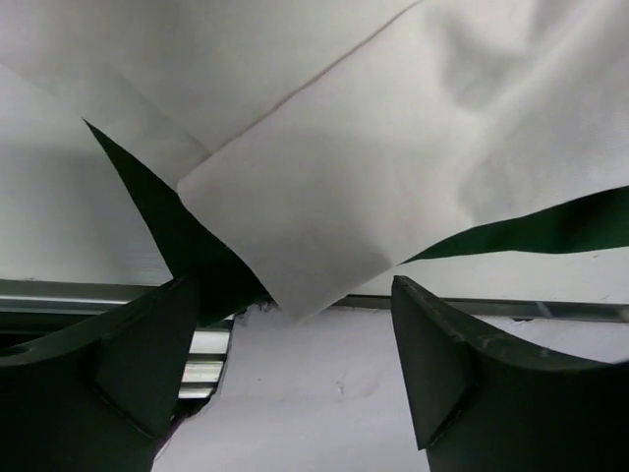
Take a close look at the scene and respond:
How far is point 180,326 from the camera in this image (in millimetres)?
127

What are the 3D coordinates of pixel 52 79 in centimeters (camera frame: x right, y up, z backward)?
(-7.0, 4.4, -10.5)

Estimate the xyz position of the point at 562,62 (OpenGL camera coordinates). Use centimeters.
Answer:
(8.1, 5.6, -12.1)

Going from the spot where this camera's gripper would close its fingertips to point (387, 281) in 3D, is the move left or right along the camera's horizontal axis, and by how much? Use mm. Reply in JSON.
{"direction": "right", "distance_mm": 44}

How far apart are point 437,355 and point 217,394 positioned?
172 mm

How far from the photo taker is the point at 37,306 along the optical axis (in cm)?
16.1

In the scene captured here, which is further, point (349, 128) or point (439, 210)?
point (439, 210)

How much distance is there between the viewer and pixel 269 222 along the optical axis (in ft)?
0.483

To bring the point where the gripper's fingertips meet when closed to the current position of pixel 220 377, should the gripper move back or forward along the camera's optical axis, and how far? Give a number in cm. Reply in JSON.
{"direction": "forward", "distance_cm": 6.7}

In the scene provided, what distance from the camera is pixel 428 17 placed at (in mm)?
108

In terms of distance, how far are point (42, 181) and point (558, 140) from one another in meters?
0.180

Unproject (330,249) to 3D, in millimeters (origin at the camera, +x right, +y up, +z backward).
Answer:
(10, -4, -159)

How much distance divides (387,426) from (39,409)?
282 millimetres

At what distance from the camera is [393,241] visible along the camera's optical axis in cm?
16.2

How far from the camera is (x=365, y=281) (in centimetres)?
17.2

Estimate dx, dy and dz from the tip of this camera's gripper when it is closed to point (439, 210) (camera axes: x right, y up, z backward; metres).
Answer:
(0.059, 0.028, -0.007)

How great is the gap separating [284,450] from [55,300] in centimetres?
21.6

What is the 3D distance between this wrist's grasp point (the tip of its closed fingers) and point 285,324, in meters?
0.046

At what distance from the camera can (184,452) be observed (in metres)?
0.277

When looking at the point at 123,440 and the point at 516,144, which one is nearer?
the point at 123,440

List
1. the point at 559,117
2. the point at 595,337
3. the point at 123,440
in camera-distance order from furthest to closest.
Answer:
the point at 595,337 > the point at 559,117 > the point at 123,440

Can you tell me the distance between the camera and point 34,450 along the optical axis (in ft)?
0.215

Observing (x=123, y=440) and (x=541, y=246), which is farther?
(x=541, y=246)

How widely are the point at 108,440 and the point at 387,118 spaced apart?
0.118 m

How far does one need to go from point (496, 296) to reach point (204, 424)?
0.196 m

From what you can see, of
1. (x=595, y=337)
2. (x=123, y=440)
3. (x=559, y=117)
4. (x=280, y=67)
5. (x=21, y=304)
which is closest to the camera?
(x=123, y=440)

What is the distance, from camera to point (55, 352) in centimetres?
7.3
